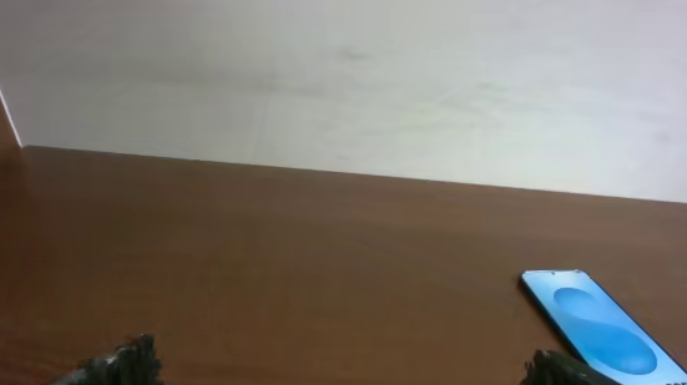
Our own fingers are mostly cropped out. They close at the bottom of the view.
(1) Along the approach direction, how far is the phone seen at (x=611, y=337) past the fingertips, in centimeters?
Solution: Roughly 19.8 centimeters ahead of the tips.
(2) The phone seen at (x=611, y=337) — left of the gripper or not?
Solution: nope
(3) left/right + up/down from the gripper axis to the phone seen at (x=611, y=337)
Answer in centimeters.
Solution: Move 22.5 centimeters to the right and 16.7 centimeters down.
